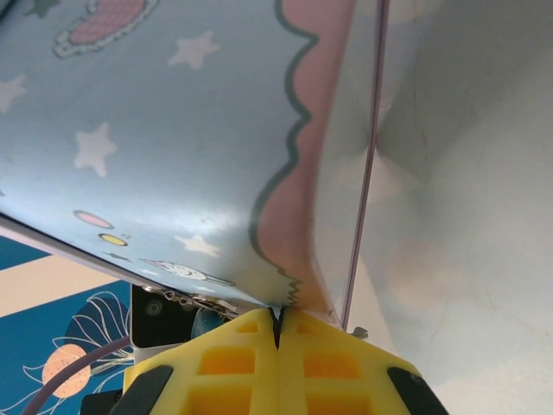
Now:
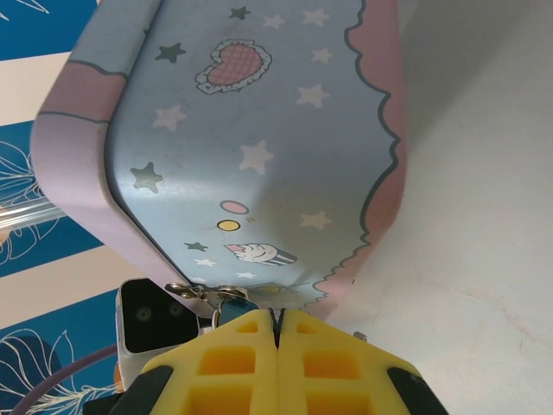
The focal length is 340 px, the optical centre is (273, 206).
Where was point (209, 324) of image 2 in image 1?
hidden
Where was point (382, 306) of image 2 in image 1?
[442, 324]
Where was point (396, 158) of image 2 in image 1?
moved
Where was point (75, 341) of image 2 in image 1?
hidden
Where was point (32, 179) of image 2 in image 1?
hidden
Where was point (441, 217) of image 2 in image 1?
[528, 232]
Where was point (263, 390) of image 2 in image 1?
on the gripper
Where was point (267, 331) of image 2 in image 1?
on the gripper
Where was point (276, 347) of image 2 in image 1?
on the gripper
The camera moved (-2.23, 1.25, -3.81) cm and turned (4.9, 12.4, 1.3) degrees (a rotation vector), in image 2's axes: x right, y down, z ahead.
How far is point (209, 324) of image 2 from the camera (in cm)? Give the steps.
Match in image 1: hidden, so can't triangulate
Depth ≈ 20.3 cm
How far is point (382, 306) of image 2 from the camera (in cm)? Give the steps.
Match in image 1: (442, 324)
Lens distortion: small
With the camera's turn undone = (442, 324) rotated by (-4.9, -12.4, -1.3) degrees = (364, 344)
Parallax in y = 344 - 306 = 38 px
Pixels from centre = 344 - 206 = 138 px
Depth = (focal length * move down - pixels from centre * move ahead) / parallax = (340 * 1.25 - 138 * (-3.81)) / 38 = (425 - (-525.78)) / 38 = 950.78 / 38 = 25.0 cm
